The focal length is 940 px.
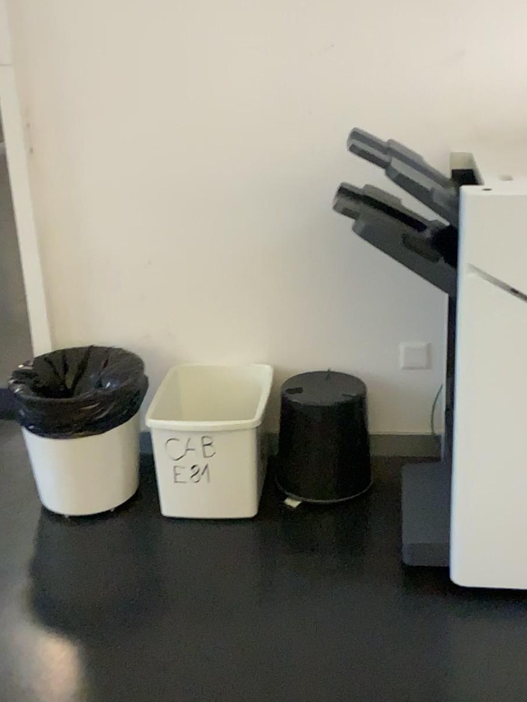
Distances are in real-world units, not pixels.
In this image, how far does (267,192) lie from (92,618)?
1235 mm

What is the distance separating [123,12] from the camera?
253 centimetres

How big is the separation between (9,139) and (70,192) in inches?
8.9

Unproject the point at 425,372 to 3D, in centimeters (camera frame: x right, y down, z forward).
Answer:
(50, 7, 286)

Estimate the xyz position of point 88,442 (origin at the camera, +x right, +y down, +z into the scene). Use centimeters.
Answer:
(-48, 25, 261)

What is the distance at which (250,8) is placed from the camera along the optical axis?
8.17ft

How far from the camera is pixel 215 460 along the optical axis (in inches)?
102

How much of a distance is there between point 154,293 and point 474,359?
115cm

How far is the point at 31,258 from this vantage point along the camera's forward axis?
9.34 feet

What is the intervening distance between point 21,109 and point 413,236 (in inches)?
48.8

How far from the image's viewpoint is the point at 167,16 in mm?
2522

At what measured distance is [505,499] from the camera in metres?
2.17

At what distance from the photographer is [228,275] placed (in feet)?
9.20

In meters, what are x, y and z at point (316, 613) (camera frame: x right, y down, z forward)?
(0.13, 0.62, 2.26)

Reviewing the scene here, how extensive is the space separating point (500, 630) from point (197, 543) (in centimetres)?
84

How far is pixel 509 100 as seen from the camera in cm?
251

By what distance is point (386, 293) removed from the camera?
278 centimetres

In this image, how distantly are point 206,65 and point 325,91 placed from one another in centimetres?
34
